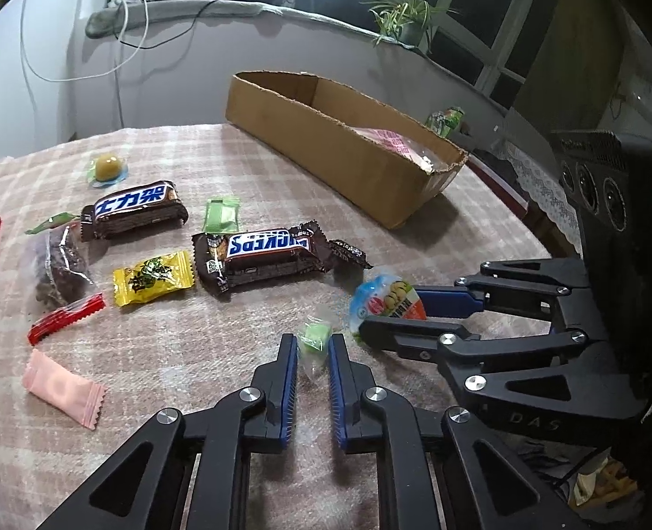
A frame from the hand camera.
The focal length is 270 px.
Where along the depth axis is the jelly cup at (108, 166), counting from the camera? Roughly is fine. 6 in.
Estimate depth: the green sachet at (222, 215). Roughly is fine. 7 in.
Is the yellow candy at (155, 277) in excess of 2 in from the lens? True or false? True.
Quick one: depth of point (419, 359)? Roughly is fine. 4 in.
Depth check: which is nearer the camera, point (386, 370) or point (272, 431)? Point (272, 431).
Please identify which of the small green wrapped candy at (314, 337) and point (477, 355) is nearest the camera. Point (477, 355).
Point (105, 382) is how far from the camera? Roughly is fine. 3 in.
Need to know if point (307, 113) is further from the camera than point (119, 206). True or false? True.
